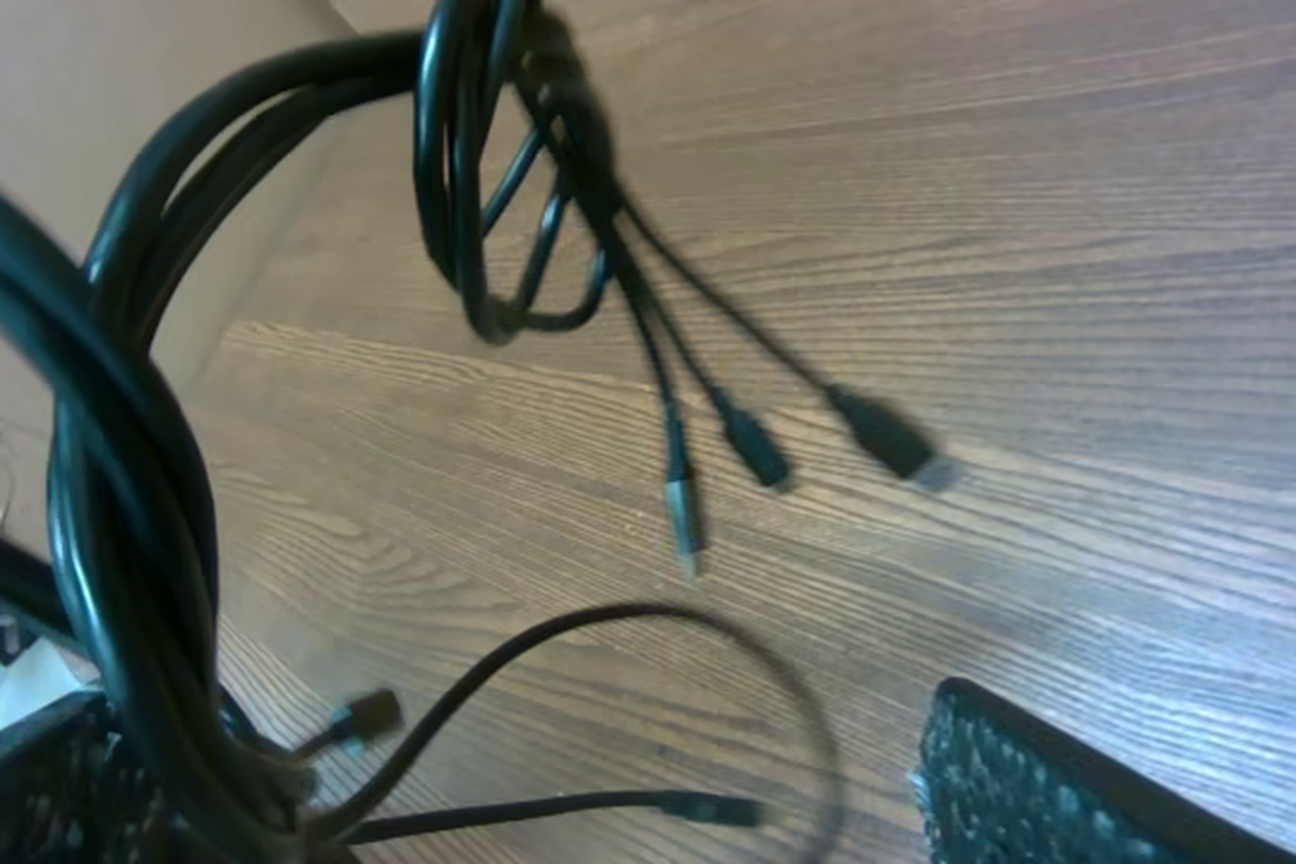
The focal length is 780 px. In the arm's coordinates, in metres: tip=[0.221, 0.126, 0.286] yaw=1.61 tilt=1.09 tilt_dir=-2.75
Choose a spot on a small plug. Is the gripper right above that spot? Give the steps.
Small plug: at (886, 433)
Spot straight below the gripper: (974, 852)
Error right in the picture: about 0.007 m, after correcting for the viewing angle (in raw pixels, the point is left of the landing spot)
Error up in the picture: about 0.193 m
Picture right, in the arm's axes = (cos(yaw), sin(yaw)) = (cos(1.61), sin(1.61)) = (-0.039, 0.999)
Picture up, in the arm's axes = (-sin(yaw), cos(yaw)) = (-0.999, -0.039)
Move = error right * picture right + error up * picture up = 0.007 * (-0.039, 0.999) + 0.193 * (-0.999, -0.039) = (-0.193, -0.001) m
Target = tip + move = (0.221, 0.126) + (-0.193, -0.001) = (0.028, 0.125) m
Distance to move = sqrt((-0.193)^2 + (-0.001)^2) = 0.193 m
Lined up (within 0.02 m)? 0.193 >= 0.02, so no
